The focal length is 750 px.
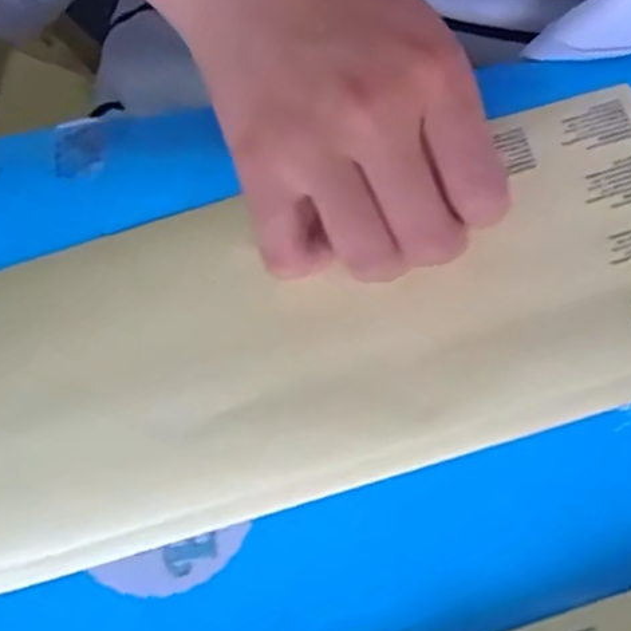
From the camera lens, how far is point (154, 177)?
0.907 feet

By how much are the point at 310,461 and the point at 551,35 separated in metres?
0.177

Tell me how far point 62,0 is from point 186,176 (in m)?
0.186

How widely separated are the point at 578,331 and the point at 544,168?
60 mm

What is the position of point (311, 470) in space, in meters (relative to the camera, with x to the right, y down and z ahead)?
(0.000, 0.048, 0.250)

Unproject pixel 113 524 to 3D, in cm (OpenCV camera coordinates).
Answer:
(-6.3, 6.5, 25.5)

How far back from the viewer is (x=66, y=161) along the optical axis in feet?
0.942

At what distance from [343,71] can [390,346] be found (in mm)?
92

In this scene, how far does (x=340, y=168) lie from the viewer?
0.711ft

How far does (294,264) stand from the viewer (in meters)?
0.236

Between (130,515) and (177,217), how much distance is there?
0.329 feet

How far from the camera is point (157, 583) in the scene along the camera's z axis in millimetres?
255

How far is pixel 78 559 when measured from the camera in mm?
257

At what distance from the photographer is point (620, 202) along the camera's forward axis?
0.252 m

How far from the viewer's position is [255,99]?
22.3cm

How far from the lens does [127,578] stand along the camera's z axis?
25.6cm

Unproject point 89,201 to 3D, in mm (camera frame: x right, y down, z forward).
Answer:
(-81, -43, 279)
